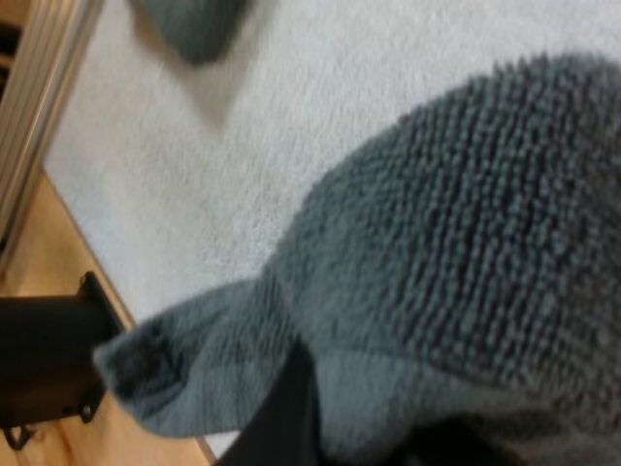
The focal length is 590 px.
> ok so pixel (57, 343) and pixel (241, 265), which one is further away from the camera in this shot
Pixel (57, 343) is further.
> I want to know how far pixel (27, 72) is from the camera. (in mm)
About 499 mm from the camera.
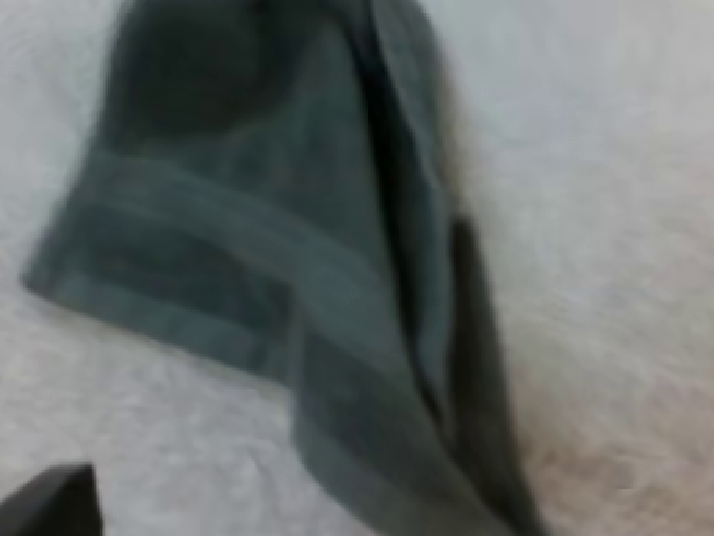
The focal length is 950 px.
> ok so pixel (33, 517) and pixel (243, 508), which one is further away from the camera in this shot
Pixel (243, 508) is further.
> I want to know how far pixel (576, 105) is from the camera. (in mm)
About 370 mm from the camera.
